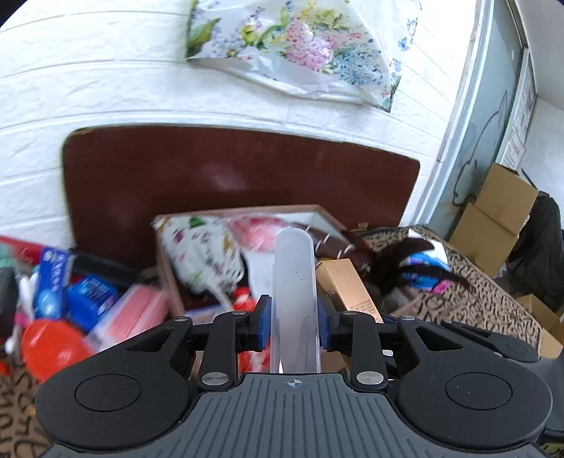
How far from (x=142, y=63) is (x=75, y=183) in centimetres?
19.7

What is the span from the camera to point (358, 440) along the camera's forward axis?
1.57 inches

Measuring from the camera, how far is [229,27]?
247mm

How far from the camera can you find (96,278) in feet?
0.965

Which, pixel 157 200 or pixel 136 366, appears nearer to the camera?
pixel 136 366

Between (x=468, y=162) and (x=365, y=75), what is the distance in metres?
0.961

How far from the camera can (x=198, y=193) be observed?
41.2 cm

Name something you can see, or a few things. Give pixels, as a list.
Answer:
- clear tube [294,275]
- open box [328,215]

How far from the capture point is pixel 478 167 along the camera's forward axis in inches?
45.91

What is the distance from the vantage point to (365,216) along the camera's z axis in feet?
2.317

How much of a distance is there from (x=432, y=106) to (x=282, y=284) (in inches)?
32.77

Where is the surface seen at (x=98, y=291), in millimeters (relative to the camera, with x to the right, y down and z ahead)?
(-258, 70, 277)

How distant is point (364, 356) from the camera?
0.229ft

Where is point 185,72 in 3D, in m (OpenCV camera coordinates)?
(-0.156, -0.245, 0.306)

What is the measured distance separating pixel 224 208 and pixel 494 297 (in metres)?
0.774

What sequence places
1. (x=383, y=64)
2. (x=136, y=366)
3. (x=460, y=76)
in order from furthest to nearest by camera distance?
(x=460, y=76) → (x=383, y=64) → (x=136, y=366)

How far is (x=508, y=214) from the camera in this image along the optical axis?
104.6 cm

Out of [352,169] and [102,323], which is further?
[352,169]
